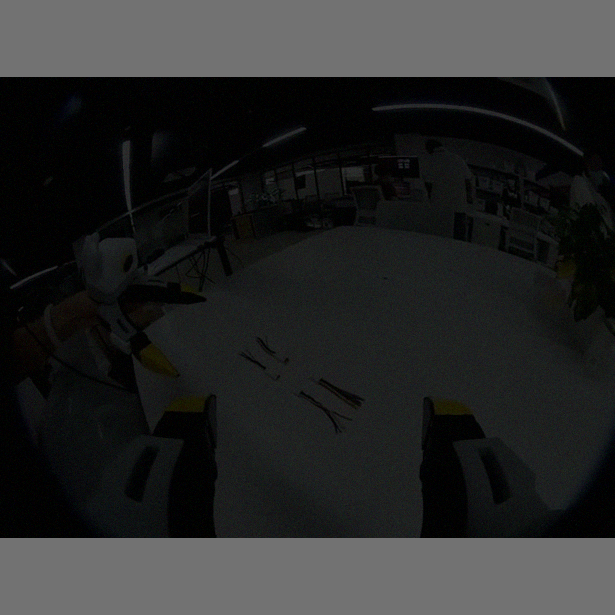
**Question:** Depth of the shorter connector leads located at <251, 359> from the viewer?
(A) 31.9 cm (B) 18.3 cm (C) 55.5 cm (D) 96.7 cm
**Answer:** (A)

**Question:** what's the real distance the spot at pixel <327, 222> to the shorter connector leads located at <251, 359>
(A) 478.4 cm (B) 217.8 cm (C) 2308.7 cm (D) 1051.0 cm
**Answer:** (A)

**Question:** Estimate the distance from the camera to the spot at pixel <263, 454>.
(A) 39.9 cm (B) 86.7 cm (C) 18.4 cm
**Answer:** (C)

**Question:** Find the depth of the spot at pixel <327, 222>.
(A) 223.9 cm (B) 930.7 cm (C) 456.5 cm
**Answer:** (C)

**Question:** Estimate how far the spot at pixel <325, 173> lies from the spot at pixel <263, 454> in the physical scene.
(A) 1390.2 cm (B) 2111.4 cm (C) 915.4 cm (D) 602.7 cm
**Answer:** (D)

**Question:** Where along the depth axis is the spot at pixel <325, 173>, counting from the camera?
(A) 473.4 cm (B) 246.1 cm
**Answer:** (A)

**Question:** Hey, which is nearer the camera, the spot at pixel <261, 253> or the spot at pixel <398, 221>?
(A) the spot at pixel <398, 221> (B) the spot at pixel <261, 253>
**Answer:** (A)

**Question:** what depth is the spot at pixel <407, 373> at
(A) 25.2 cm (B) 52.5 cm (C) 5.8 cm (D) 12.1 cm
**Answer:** (A)

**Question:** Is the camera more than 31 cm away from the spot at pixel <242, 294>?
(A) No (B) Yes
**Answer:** (B)

